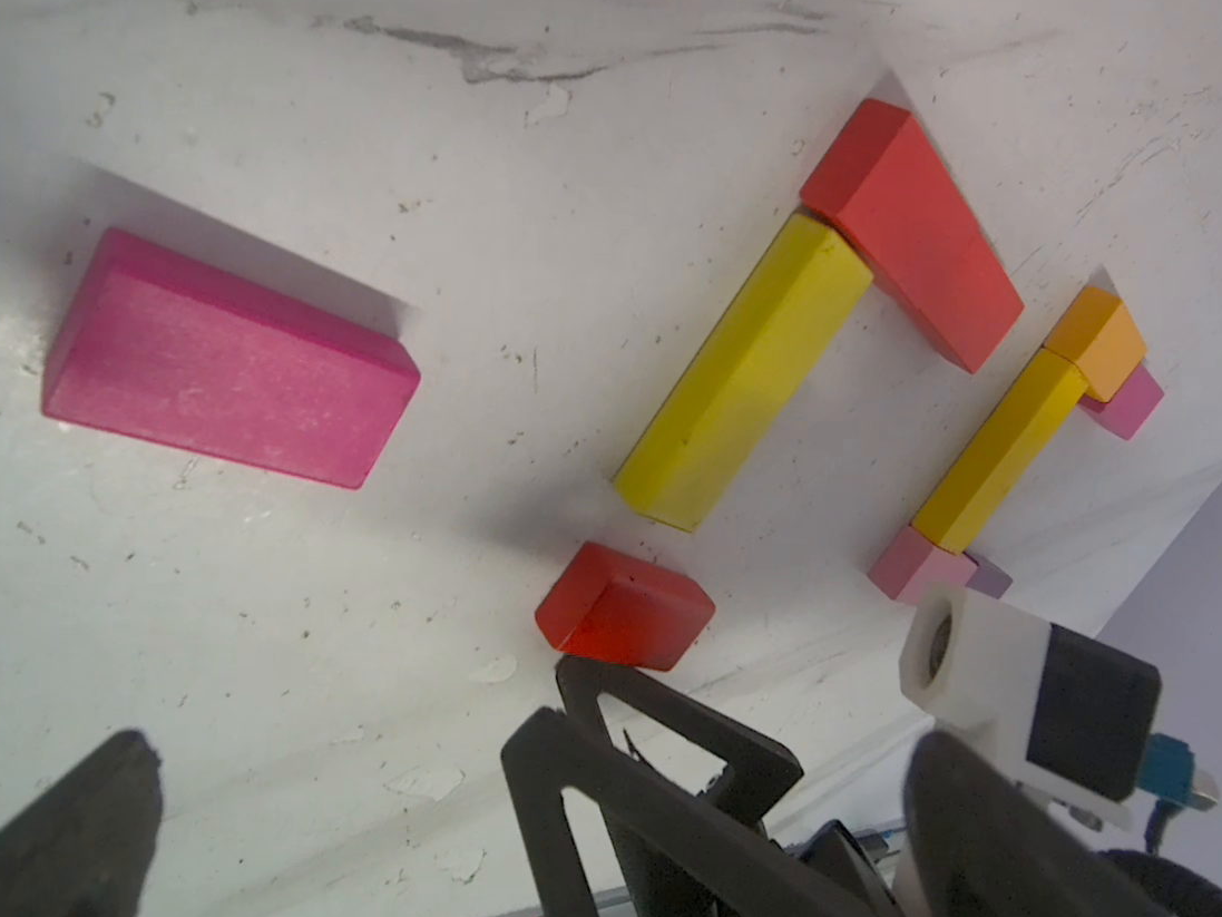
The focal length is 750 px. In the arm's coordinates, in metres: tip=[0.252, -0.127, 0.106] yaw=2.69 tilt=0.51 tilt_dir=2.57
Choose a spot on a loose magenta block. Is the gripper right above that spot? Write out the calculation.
Loose magenta block: pixel (228, 361)
Spot straight below the gripper: (360, 439)
Offset right in the picture ≈ -0.021 m
Offset up in the picture ≈ 0.023 m
Picture right, in the arm's axes = (cos(yaw), sin(yaw)) = (cos(2.69), sin(2.69)) = (-0.900, 0.436)
Picture up, in the arm's axes = (-sin(yaw), cos(yaw)) = (-0.436, -0.900)
Move = offset right × picture right + offset up × picture up = -0.021 × (-0.900, 0.436) + 0.023 × (-0.436, -0.900) = (0.009, -0.030) m
Goal = tip + move = (0.252, -0.127) + (0.009, -0.030) = (0.261, -0.157) m
Length of the move = √(0.009² + (-0.030)²) = 0.031 m
Lined up (within 0.02 m)? 0.031 ≥ 0.02, so no
